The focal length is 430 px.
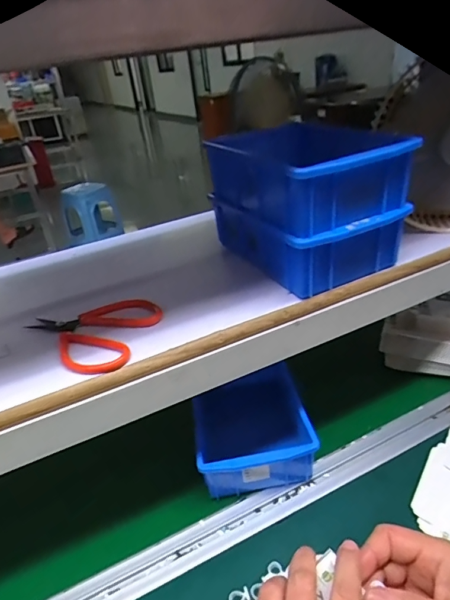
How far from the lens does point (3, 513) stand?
25.52 inches

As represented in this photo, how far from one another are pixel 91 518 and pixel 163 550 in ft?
0.898

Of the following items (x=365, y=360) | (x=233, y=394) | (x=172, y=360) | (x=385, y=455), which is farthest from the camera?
(x=365, y=360)

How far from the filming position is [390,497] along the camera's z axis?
456mm

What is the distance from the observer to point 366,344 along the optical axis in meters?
0.630

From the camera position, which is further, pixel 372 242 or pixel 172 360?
pixel 372 242

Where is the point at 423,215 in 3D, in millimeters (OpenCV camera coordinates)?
(238, -102, 512)

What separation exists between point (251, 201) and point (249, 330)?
0.134m

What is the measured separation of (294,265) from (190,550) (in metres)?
0.312

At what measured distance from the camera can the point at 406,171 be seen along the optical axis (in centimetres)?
37.8

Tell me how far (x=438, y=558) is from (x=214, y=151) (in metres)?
0.412

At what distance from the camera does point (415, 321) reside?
1.959ft

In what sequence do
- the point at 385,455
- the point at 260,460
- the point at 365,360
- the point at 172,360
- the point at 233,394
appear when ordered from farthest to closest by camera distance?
the point at 365,360, the point at 233,394, the point at 385,455, the point at 260,460, the point at 172,360

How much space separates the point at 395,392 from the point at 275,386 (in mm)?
199

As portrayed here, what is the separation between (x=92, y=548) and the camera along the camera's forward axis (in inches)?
25.79

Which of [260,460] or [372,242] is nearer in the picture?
[372,242]

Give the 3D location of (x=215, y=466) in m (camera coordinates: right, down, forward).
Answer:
(-0.010, 0.178, 0.454)

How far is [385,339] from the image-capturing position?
0.617 metres

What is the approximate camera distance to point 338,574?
10.94 inches

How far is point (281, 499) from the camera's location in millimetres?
481

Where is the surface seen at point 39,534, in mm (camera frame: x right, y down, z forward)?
(-285, 360, 653)

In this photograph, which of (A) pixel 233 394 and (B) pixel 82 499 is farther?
(B) pixel 82 499

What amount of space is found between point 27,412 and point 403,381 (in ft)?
1.704
